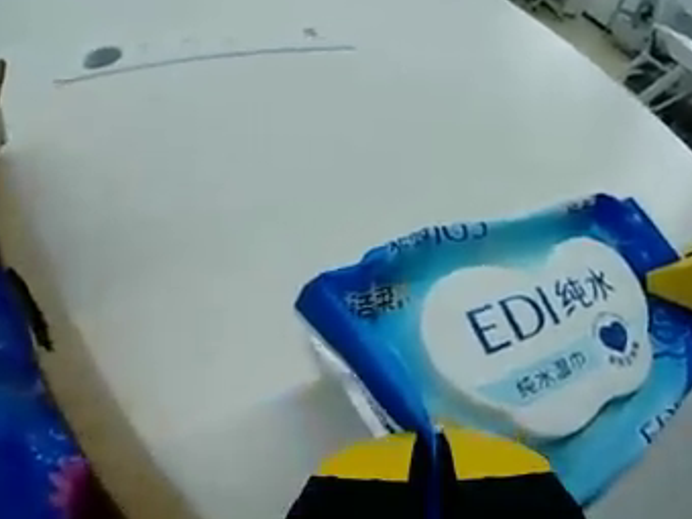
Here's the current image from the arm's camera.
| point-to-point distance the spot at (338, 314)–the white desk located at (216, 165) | 17 cm |
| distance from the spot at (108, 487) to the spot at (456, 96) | 40 cm |
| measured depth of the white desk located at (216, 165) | 26 cm |
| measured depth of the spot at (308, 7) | 45 cm |
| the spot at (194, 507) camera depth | 15 cm |
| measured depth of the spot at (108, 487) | 14 cm |
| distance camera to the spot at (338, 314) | 13 cm |
